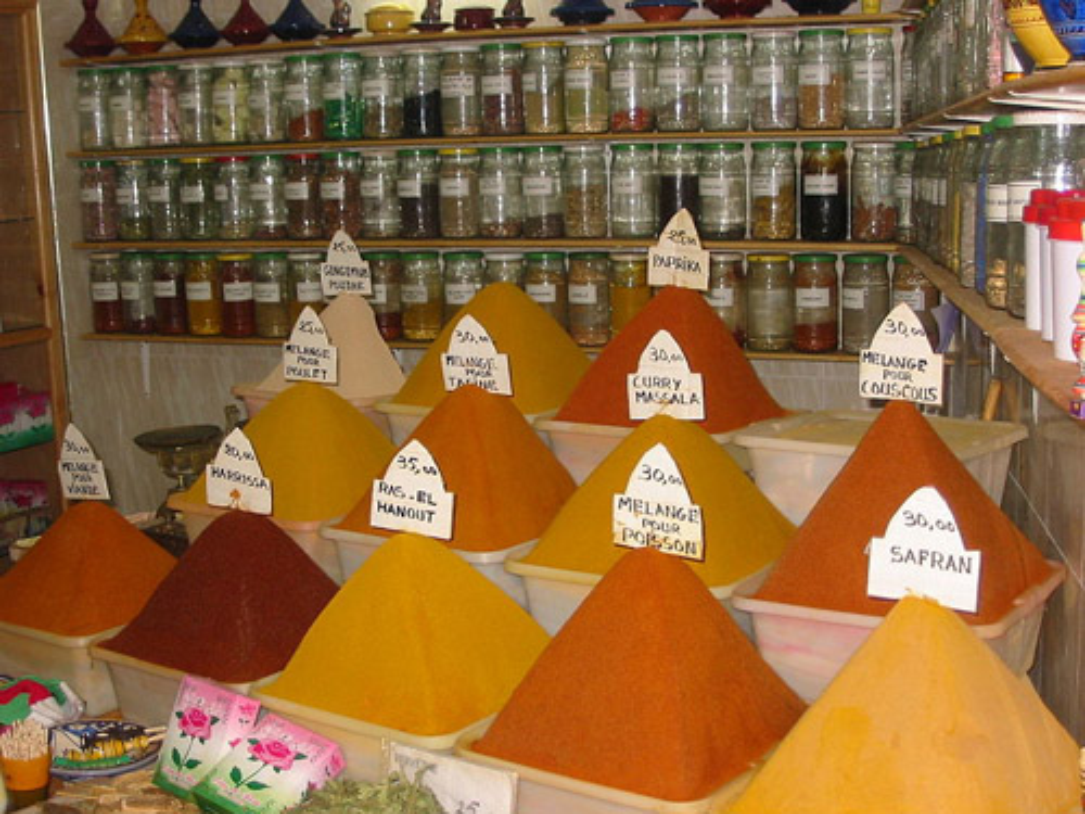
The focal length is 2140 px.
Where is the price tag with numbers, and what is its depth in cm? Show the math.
Position in the image: (925, 554)
Edges: (892, 517), (968, 611)
Apparent span = √((968 − 892)² + (611 − 517)²) = 121 px
Real span ≈ 12.0 cm
Depth = focal length × real span / apparent span = 2140 × 12.0 / 121 = 212.2 cm
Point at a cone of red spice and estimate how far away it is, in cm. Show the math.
Position in the image: (647, 689)
Edges: (474, 745), (769, 671)
Apparent span = √((769 − 474)² + (745 − 671)²) = 304 px
Real span ≈ 30.9 cm
Depth = focal length × real span / apparent span = 2140 × 30.9 / 304 = 217.5 cm
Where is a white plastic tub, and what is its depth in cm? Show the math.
Position in the image: (843, 634)
Edges: (756, 639), (1038, 626)
Apparent span = √((1038 − 756)² + (639 − 626)²) = 282 px
Real span ≈ 30.2 cm
Depth = focal length × real span / apparent span = 2140 × 30.2 / 282 = 229.2 cm
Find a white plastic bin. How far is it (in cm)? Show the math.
Position in the image: (838, 435)
Edges: (749, 459), (1027, 435)
Apparent span = √((1027 − 749)² + (459 − 435)²) = 279 px
Real span ≈ 34.2 cm
Depth = focal length × real span / apparent span = 2140 × 34.2 / 279 = 262.3 cm
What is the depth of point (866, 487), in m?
2.333
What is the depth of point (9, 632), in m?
2.712
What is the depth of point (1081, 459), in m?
2.278
